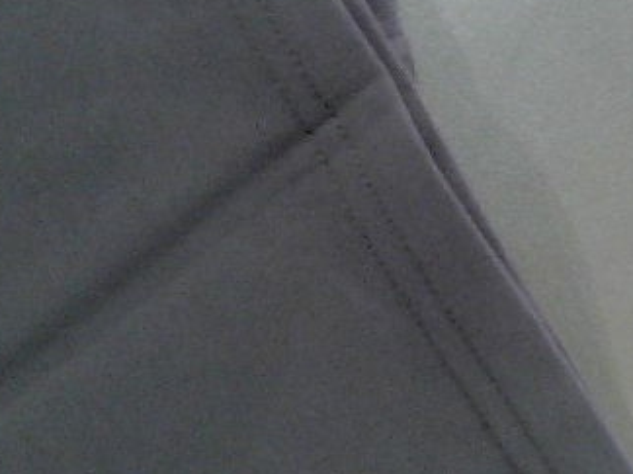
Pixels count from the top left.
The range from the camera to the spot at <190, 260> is 19 centimetres.
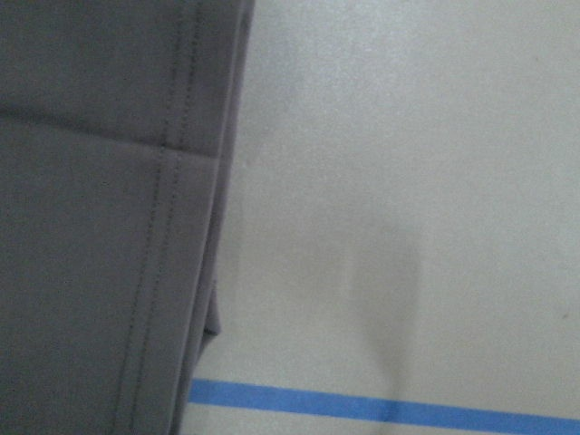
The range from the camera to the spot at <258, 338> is 17 centimetres.
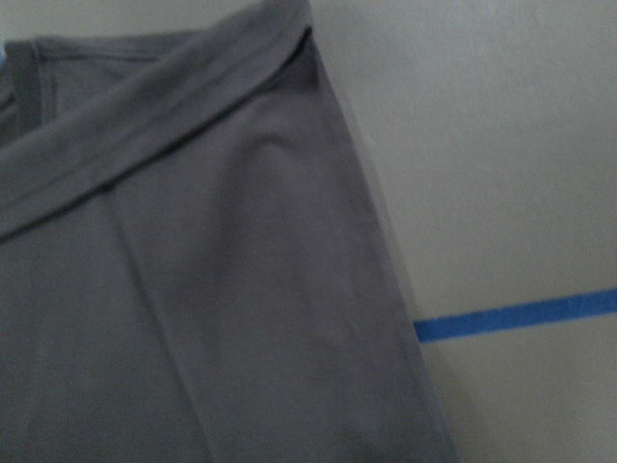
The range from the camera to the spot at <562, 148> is 18 centimetres.
